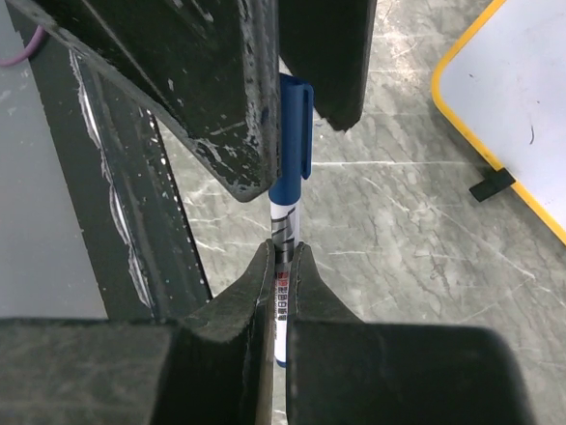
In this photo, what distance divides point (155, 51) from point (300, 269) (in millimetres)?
73

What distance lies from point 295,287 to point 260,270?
0.058 feet

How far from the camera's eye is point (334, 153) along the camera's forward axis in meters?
0.321

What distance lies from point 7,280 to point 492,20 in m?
0.522

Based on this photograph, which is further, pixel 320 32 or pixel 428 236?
pixel 428 236

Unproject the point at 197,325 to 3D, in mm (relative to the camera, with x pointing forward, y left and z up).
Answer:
(75, 17, -22)

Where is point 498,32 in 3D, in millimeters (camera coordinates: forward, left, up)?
(232, -138, 115)

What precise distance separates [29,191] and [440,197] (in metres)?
0.418

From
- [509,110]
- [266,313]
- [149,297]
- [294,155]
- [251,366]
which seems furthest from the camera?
[149,297]

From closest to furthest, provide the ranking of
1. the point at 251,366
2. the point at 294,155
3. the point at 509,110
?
the point at 251,366, the point at 294,155, the point at 509,110

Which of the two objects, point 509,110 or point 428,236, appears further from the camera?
point 428,236

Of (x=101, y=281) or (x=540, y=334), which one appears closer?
(x=540, y=334)

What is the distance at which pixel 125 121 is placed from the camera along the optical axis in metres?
0.381

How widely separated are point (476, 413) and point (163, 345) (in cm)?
2.7

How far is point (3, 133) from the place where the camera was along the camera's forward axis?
42.6cm

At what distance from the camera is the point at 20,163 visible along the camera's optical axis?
420 millimetres

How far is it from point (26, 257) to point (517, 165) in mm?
479

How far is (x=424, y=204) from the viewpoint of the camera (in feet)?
0.987

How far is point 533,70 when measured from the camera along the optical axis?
8.91 inches

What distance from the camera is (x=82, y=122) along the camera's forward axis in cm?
39.3

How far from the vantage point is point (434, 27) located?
0.294 m

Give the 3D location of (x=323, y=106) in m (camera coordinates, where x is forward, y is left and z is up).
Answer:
(0.131, -0.014, 0.037)

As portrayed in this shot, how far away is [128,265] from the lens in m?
0.381
